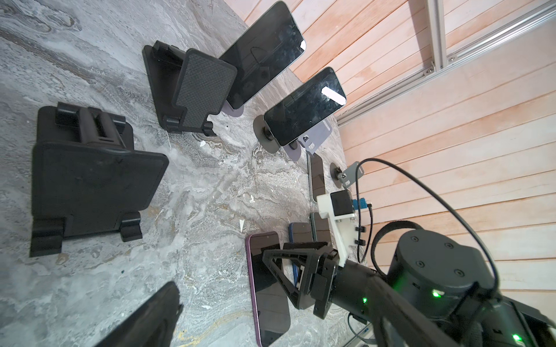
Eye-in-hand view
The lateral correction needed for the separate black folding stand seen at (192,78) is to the left.
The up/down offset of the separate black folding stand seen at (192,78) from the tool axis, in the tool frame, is 84 millimetres up.
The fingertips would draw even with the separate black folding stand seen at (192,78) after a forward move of 187 millimetres.
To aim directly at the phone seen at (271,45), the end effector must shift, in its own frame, up.
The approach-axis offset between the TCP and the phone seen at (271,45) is 281 millimetres.
